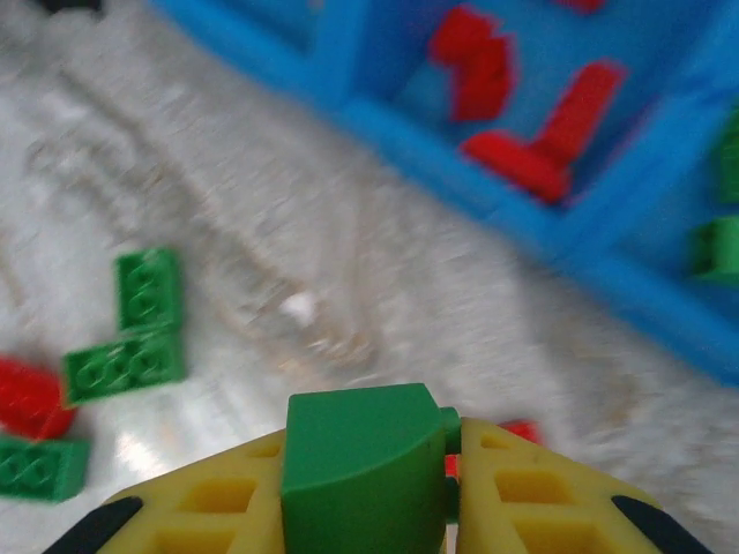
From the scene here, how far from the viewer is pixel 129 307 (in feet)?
0.87

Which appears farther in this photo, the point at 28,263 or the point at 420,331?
the point at 28,263

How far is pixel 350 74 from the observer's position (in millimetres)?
233

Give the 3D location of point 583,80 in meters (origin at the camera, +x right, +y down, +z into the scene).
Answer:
(0.125, -0.116, 0.262)

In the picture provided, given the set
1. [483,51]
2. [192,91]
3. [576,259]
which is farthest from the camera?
[192,91]

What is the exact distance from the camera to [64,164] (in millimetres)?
310

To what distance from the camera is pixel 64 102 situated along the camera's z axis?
31.9 cm

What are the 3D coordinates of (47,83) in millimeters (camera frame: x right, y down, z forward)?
(-234, -140, 323)

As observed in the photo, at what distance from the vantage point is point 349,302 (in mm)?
282

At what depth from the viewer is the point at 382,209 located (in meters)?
0.29

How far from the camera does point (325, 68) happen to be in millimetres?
235

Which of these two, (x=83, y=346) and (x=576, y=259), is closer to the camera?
(x=576, y=259)

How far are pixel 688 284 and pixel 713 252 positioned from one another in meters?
0.03

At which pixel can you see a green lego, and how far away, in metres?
[358, 449], 0.075 metres

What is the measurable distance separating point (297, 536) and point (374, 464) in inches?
0.61

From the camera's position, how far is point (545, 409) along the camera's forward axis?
0.865 feet

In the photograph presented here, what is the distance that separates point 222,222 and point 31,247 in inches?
5.19

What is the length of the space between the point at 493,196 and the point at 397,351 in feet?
0.35
